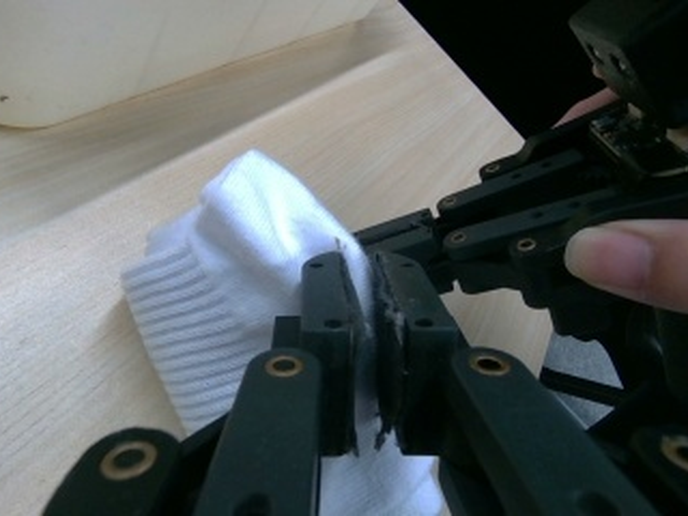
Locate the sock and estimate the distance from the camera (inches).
<228, 248>, 3.7 in
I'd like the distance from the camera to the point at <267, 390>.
2.4 in.
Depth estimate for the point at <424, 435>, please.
3.0 in.
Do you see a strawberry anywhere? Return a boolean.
False
